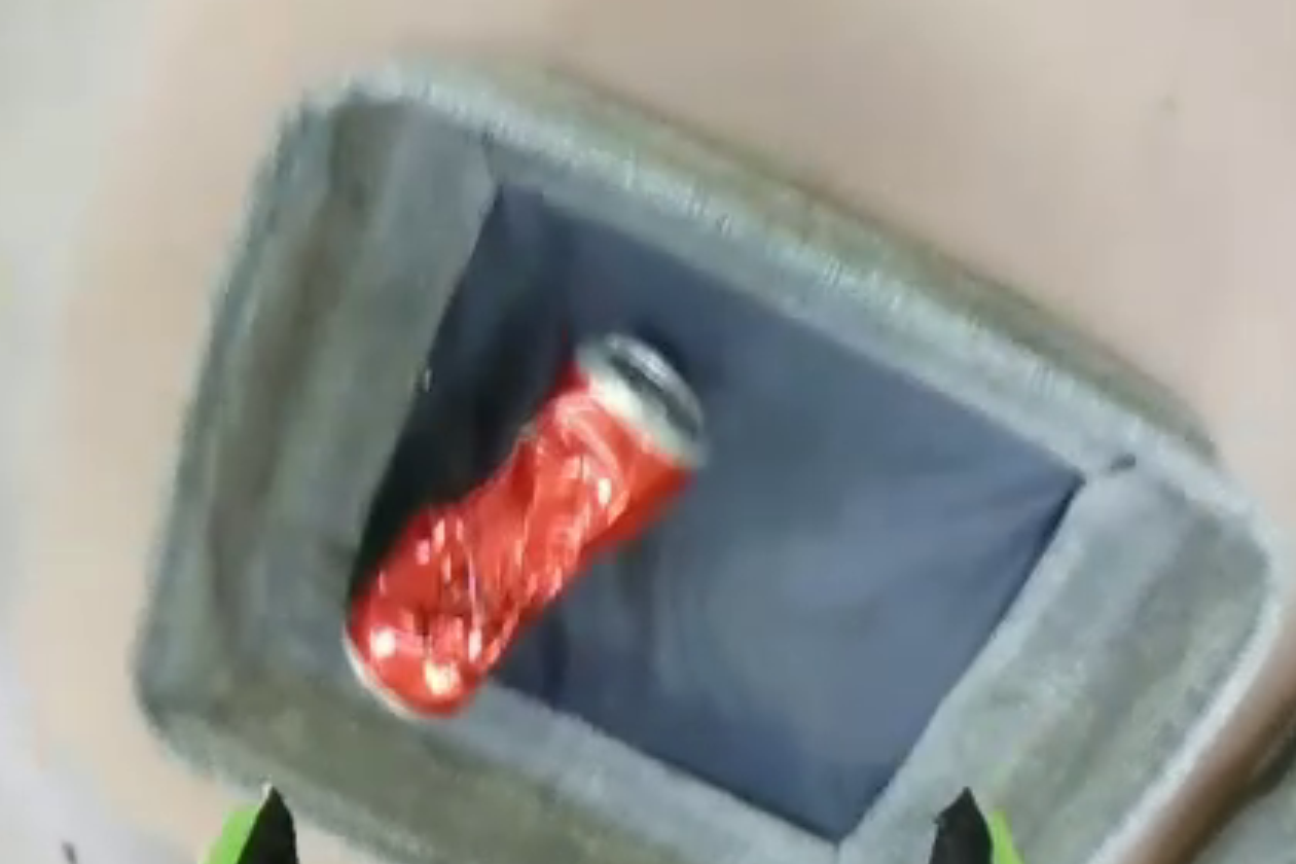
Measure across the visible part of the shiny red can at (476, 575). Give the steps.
Physical span: about 13.6 cm
Opposite edges: (368, 686), (675, 374)
Span in pixels = sqrt((675 - 368)^2 + (686 - 374)^2) = 438 px
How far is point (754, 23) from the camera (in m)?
0.30
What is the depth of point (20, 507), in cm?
151.6
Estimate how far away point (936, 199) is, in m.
0.31
